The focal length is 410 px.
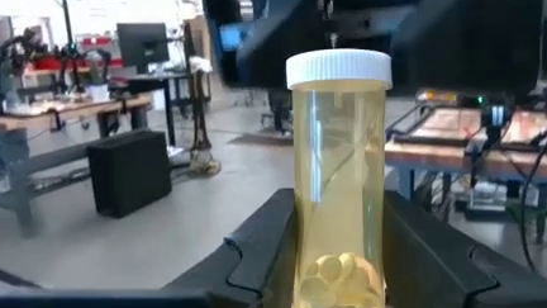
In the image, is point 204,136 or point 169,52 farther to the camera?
point 204,136

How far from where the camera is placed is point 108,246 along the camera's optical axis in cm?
281.3

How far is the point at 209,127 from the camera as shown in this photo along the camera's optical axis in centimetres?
587.0

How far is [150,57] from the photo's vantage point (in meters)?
4.33

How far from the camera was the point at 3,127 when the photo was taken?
9.688 feet

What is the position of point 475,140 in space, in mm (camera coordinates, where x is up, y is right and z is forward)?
(54, 792, 1545)

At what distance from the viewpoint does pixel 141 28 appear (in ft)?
13.71

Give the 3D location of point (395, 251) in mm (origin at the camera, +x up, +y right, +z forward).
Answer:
(-21, 26, 87)

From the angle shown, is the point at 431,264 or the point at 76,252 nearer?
the point at 431,264

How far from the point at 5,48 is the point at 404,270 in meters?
4.06

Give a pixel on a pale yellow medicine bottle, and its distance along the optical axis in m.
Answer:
(337, 199), 0.094 m

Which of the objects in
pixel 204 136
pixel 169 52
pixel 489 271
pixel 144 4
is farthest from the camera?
pixel 144 4

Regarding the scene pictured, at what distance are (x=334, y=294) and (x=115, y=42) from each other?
4339 mm

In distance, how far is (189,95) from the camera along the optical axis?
5.01m

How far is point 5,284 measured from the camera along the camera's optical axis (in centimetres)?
244.7

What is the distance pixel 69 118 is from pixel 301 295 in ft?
11.66

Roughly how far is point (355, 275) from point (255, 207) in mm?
3231

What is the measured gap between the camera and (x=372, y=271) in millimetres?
95
